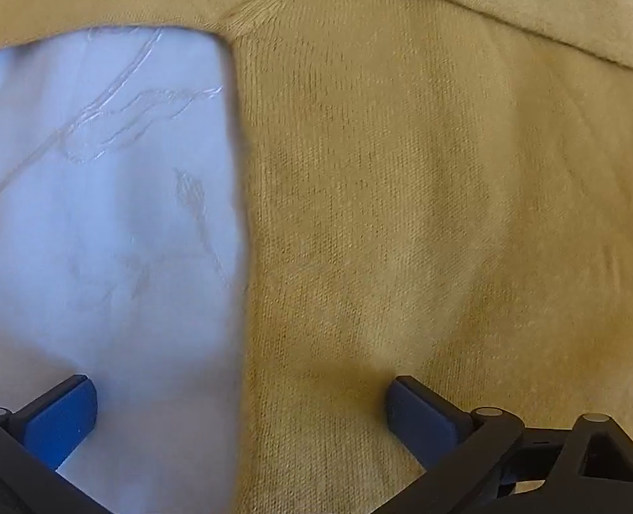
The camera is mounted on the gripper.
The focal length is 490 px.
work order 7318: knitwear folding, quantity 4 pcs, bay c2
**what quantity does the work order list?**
the work order lists a quantity of 4 pcs.

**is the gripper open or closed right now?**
it's open

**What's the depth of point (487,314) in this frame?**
Approximately 5.8in

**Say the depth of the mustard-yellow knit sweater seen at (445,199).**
Approximately 6.1in

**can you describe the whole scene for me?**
a mustard-yellow knit fabric, maybe a garment, covers most of the view, with a seam near the top. on the left a pale, bluish-white cloth with a faint plant-like pattern shows. two dark gripper jaws with blue pads reach in from the bottom.

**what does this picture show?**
a gripper with blue-padded jaws is over a mustard-yellow knit fabric lying on a pale cloth with a faint floral pattern.

